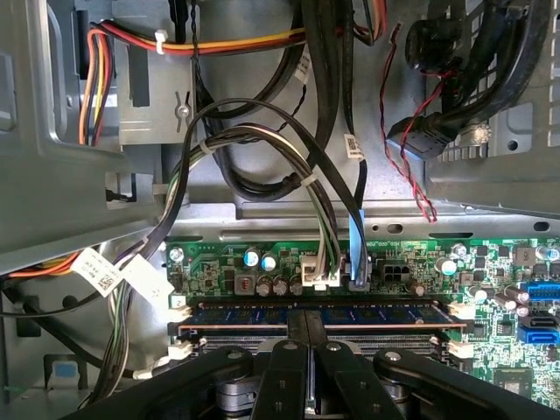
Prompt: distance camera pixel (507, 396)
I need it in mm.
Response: Measured from the camera, pixel (507, 396) is 82 mm away.

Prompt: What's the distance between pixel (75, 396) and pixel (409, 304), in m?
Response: As the crow flies, pixel (75, 396) to pixel (409, 304) is 0.20 m.

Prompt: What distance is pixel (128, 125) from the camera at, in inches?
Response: The estimated depth of pixel (128, 125) from the camera is 6 in.

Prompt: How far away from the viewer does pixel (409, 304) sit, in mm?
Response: Relative to the camera, pixel (409, 304) sits at a depth of 185 mm.

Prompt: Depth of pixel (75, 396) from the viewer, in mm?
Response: Pixel (75, 396) lies at roughly 207 mm from the camera.

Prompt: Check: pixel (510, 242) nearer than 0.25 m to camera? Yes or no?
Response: Yes.

